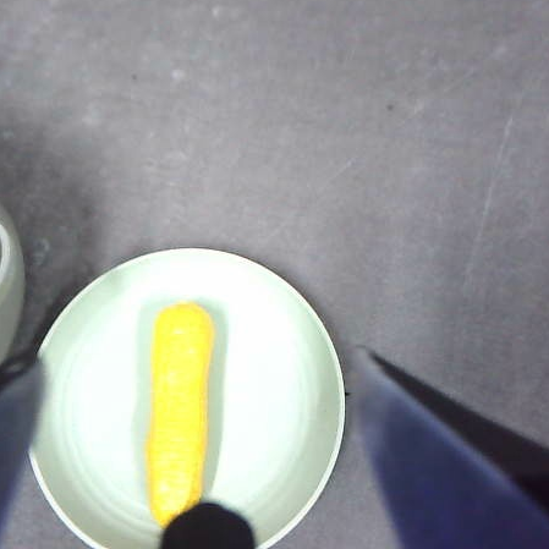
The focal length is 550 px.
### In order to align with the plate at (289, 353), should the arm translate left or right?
right

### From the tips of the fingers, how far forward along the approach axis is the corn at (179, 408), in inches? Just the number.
6

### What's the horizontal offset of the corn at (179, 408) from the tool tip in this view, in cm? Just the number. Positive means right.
-1

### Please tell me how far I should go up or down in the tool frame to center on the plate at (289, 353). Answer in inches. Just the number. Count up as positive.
-5

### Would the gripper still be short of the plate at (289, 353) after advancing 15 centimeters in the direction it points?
yep

